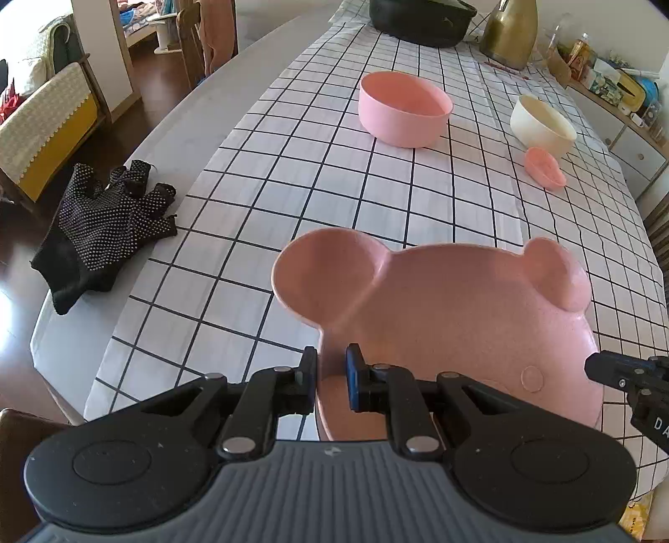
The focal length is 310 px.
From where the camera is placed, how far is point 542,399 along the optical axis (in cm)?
16.9

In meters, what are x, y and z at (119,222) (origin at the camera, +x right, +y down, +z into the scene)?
(-0.190, -0.050, 0.231)

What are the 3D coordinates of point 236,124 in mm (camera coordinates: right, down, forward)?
(-119, -192, 344)

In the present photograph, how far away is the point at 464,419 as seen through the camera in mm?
68

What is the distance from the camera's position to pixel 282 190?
29.2cm

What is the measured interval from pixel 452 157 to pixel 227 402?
0.363m

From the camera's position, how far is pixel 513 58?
562 mm

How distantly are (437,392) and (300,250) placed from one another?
0.386ft

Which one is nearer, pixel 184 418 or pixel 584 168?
pixel 184 418

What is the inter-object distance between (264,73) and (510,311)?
48.4 cm

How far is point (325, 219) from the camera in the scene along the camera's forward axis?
10.97 inches

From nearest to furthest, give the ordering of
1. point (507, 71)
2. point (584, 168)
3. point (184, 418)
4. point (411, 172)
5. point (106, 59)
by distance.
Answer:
point (184, 418), point (411, 172), point (584, 168), point (507, 71), point (106, 59)

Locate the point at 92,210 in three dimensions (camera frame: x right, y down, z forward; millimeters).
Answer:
(-225, -64, 226)

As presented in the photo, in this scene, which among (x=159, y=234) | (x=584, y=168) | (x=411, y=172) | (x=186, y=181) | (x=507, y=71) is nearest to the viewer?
(x=159, y=234)

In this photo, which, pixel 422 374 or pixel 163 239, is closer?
pixel 422 374

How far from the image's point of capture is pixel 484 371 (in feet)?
0.590

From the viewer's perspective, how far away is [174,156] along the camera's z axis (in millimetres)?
312

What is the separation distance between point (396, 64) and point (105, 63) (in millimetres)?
1954

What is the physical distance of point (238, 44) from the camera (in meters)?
1.059

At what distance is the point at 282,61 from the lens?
44.8 centimetres

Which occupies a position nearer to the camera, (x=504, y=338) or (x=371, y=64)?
(x=504, y=338)

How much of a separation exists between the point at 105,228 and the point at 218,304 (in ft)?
0.436

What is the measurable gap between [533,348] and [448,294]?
0.078 meters
